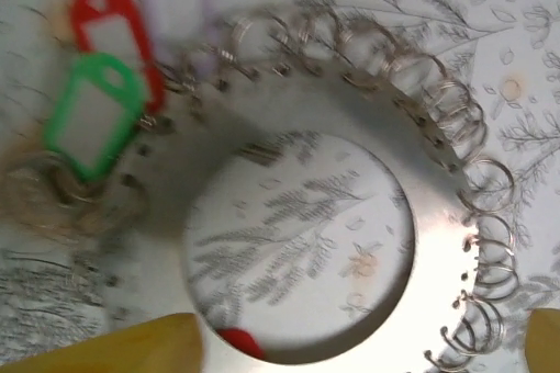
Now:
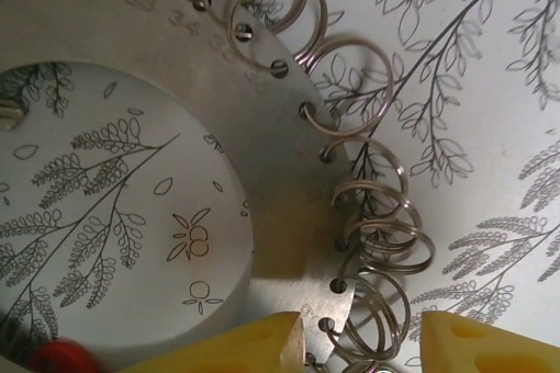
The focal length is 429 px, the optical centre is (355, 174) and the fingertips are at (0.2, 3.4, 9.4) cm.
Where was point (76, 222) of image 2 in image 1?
[286, 239]
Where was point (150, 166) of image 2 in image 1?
[353, 210]
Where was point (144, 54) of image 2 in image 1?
[376, 140]
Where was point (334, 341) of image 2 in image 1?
[447, 341]
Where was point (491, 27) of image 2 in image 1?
[552, 170]
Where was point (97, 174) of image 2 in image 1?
[314, 209]
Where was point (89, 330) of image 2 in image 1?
[262, 322]
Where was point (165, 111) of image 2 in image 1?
[374, 177]
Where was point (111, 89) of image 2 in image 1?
[344, 157]
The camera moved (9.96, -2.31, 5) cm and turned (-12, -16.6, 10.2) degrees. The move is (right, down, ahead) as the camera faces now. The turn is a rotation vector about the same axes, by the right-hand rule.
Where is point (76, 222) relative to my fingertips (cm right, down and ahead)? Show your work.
In image 1: (286, 239)
Lens distortion: small
Without the rotation = (286, 239) rotated by (12, 16.6, -10.2) degrees = (416, 148)
Parallax in x = 416 − 76 = 340 px
Pixels from centre = 416 − 355 = 61 px
Depth = (focal length × move right − pixels from centre × move ahead) ÷ parallax = (429 × 9.96 − 61 × 5) ÷ 340 = (4272.84 − 305) ÷ 340 = 3967.84 ÷ 340 = 11.7 cm
Right of the camera = (x − centre x) × depth ÷ focal length = (76 − 355) × 11.7 ÷ 429 = -7.6 cm
Down from the camera = (y − centre y) × depth ÷ focal length = (222 − 174) × 11.7 ÷ 429 = 1.3 cm
Offset = (right, down, depth) − fingertips = (-7.6, 1.3, 11.7) − (0.2, 3.4, 9.4) = (-7.8, -2.1, 2.3) cm
Between the fingers? no
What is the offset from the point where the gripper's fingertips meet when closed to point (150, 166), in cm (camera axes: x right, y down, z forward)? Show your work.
In image 1: (353, 210)
Lens distortion: small
Without the rotation = (353, 210) rotated by (12, 16.6, -10.2) degrees = (479, 107)
Parallax in x = 479 − 150 = 329 px
Pixels from centre = 479 − 355 = 124 px
Depth = (focal length × move right − pixels from centre × move ahead) ÷ parallax = (429 × 9.96 − 124 × 5) ÷ 329 = (4272.84 − 620) ÷ 329 = 3652.84 ÷ 329 = 11.1 cm
Right of the camera = (x − centre x) × depth ÷ focal length = (150 − 355) × 11.1 ÷ 429 = -5.3 cm
Down from the camera = (y − centre y) × depth ÷ focal length = (166 − 174) × 11.1 ÷ 429 = -0.2 cm
Offset = (right, down, depth) − fingertips = (-5.3, -0.2, 11.1) − (0.2, 3.4, 9.4) = (-5.5, -3.6, 1.7) cm
Between the fingers? no
